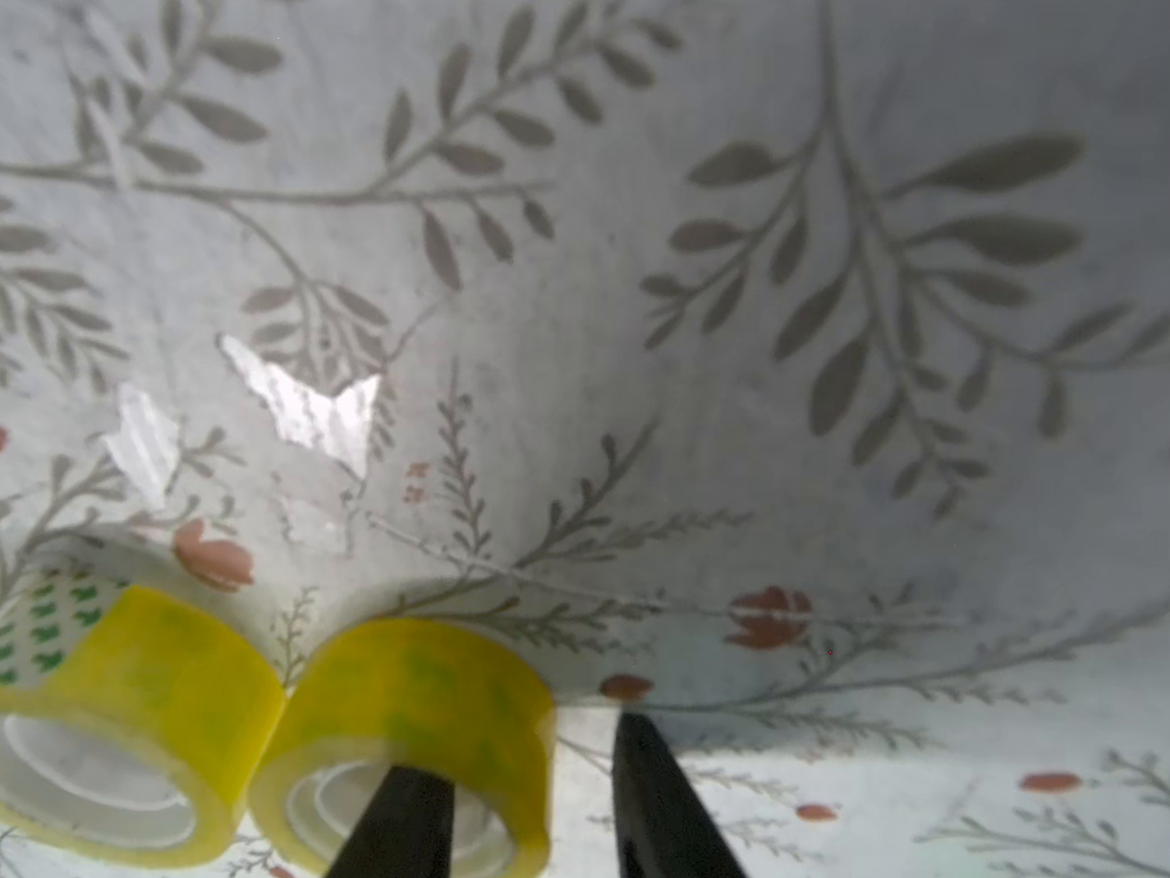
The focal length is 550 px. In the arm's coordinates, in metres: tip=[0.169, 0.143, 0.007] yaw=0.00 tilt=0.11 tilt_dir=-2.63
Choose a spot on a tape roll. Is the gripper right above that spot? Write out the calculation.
Tape roll: at (419, 695)
Going straight down, the gripper lands at: (544, 747)
Gap right in the picture ≈ -0.018 m
Gap up in the picture ≈ 0.022 m
Picture right, in the arm's axes = (cos(yaw), sin(yaw)) = (cos(0.00), sin(0.00)) = (1.000, 0.000)
Picture up, in the arm's axes = (-sin(yaw), cos(yaw)) = (0.000, 1.000)
Move = gap right × picture right + gap up × picture up = -0.018 × (1.000, 0.000) + 0.022 × (0.000, 1.000) = (-0.018, 0.022) m
Goal = tip + move = (0.169, 0.143) + (-0.018, 0.022) = (0.151, 0.165) m
Length of the move = √((-0.018)² + 0.022²) = 0.028 m
Lined up (within 0.02 m)? 0.028 ≥ 0.02, so no
